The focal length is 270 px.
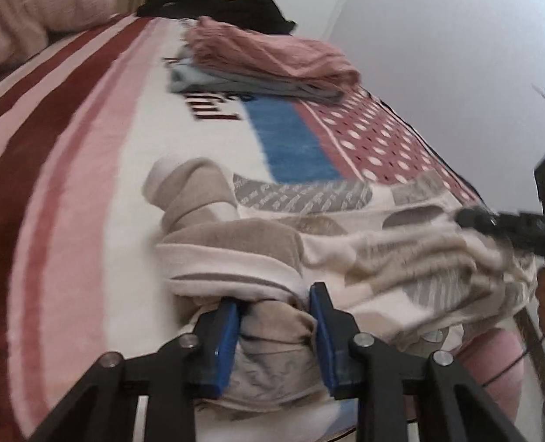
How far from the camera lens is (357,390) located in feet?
0.208

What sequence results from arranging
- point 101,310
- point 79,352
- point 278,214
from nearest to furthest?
point 79,352 → point 101,310 → point 278,214

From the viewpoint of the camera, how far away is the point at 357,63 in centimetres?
213.4

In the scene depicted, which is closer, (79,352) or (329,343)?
(329,343)

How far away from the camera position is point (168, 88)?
32.2 centimetres

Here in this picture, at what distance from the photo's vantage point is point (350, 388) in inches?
2.48

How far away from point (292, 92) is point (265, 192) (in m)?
0.276

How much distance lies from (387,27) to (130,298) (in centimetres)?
256.1

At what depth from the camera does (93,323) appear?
0.393ft

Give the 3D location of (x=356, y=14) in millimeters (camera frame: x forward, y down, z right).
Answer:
(1994, -2077, 834)

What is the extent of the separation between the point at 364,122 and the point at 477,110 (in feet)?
4.833

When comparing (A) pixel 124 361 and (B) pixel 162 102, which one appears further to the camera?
(B) pixel 162 102

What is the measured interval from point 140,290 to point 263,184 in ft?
0.401

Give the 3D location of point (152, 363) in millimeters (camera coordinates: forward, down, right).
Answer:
(67, 43, -36)

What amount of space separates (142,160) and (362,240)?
0.192 metres

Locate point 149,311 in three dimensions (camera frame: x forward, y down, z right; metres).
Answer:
(0.138, 0.053, -0.072)

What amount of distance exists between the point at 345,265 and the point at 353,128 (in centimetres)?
29.4

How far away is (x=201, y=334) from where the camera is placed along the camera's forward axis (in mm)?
83

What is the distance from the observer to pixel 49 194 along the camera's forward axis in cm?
15.6

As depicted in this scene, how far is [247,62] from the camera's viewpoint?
0.332 meters

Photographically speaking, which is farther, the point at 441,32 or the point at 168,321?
the point at 441,32

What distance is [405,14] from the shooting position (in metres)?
1.497

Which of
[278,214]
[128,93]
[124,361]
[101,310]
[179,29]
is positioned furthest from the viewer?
[179,29]
